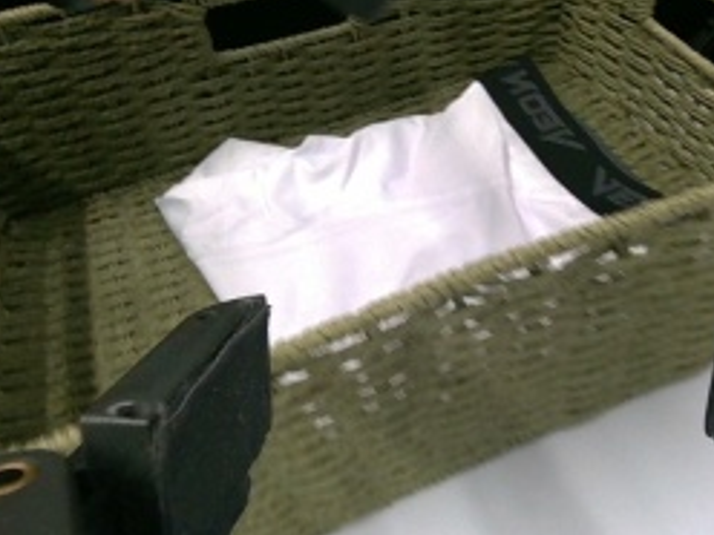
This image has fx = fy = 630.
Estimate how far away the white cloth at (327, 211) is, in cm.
35.3
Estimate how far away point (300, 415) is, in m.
0.18
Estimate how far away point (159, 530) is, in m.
0.07
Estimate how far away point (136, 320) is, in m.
0.32
